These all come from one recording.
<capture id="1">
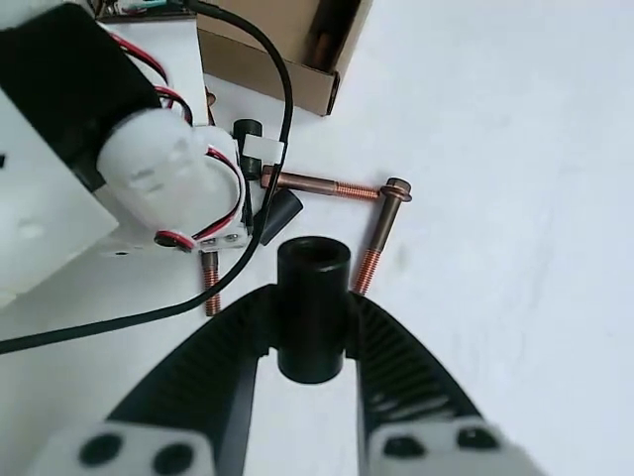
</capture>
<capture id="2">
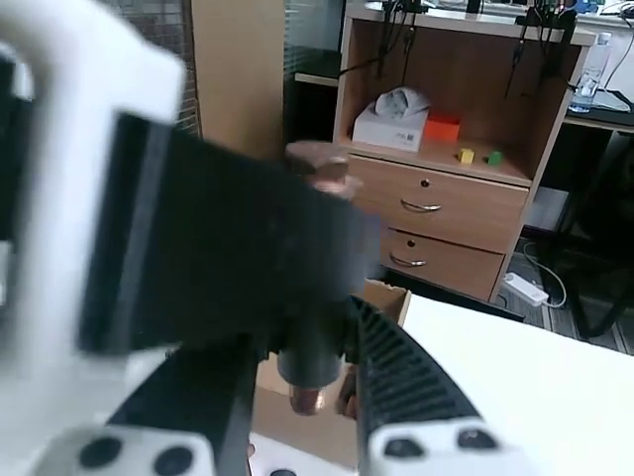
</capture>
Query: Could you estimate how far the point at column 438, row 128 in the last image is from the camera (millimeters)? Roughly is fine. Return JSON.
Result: {"value_mm": 1154}
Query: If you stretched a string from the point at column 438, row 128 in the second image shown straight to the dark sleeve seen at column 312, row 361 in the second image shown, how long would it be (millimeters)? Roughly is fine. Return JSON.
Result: {"value_mm": 1120}
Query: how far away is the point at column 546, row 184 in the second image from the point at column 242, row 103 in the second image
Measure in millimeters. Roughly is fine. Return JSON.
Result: {"value_mm": 997}
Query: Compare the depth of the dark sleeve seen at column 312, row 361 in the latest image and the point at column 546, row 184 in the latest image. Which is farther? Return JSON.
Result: {"value": "point at column 546, row 184 in the latest image"}
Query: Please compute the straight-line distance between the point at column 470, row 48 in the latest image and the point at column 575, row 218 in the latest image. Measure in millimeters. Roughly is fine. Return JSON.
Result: {"value_mm": 727}
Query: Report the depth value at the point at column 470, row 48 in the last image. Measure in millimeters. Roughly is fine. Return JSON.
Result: {"value_mm": 1096}
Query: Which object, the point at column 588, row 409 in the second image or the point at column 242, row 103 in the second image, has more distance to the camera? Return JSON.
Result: {"value": "point at column 242, row 103 in the second image"}
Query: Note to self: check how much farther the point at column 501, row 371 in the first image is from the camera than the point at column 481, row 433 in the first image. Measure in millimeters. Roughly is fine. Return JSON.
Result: {"value_mm": 190}
